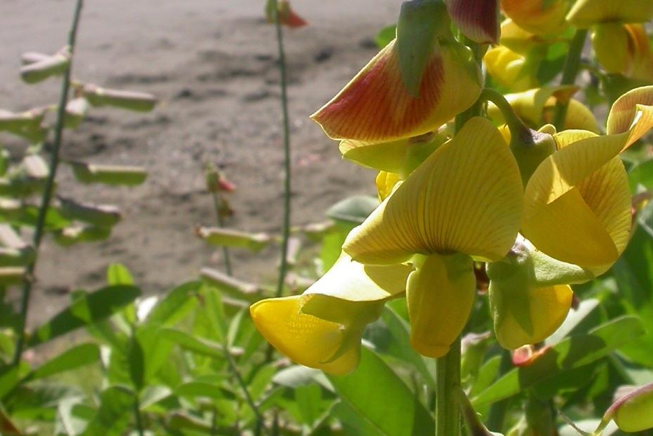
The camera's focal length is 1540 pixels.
length the drooping flower seen at (447, 229) please
=> 2.6 centimetres.
